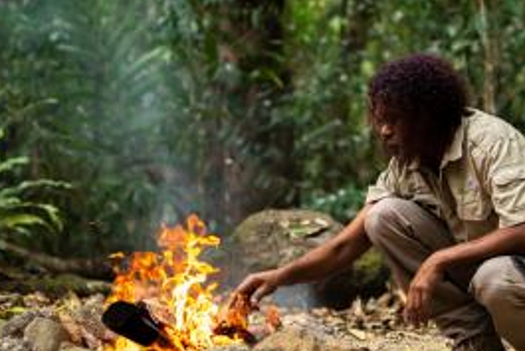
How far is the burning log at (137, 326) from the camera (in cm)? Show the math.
Edges: (104, 308), (167, 338)
Real size: about 19.5 cm
Size in the image = sqrt((167 - 104)^2 + (338 - 308)^2) = 70 px
Focal length: about 1510 px
Distance from the camera = focal length * real size / size in the image = 1510 * 19.5 / 70 = 420.6 cm
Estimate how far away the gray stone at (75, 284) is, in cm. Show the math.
Edges: (30, 285), (110, 286)
Real size: about 35.9 cm
Size in the image = sqrt((110 - 30)^2 + (286 - 285)^2) = 80 px
Distance from the camera = focal length * real size / size in the image = 1510 * 35.9 / 80 = 677.6 cm
